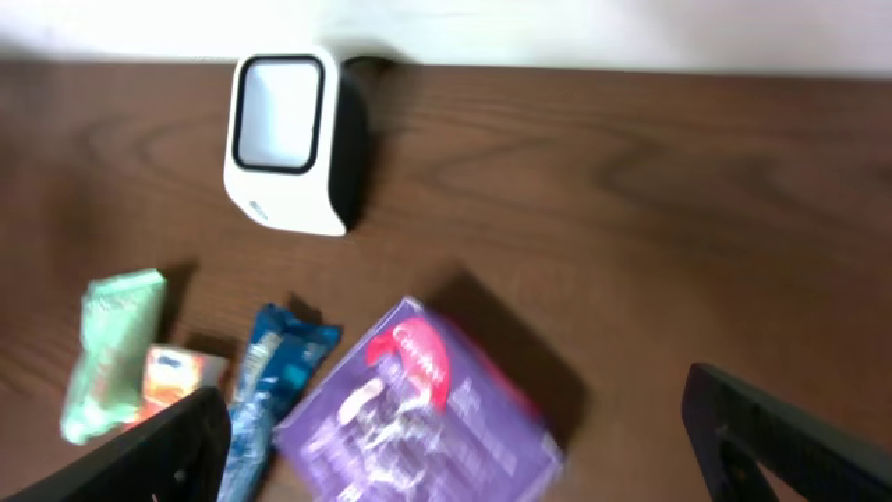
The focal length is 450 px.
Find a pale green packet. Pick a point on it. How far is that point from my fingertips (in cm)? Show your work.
Where the fingertips would meet: pixel (441, 415), depth: about 9.5 cm
Pale green packet: pixel (121, 300), depth: about 34.9 cm
Forward = object depth - fingertip depth = 34.9 - 9.5 = 25.4 cm
Right of the fingertips: about -24.9 cm
Down from the fingertips: about 0.5 cm
Total distance = sqrt(forward^2 + right^2 + down^2) = sqrt(25.4^2 + (-24.9)^2 + 0.5^2) = 35.6 cm
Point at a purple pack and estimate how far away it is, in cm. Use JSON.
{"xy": [413, 427], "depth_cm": 23.6}
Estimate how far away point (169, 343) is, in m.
0.363
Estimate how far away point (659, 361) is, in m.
0.274
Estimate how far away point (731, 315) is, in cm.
27.2
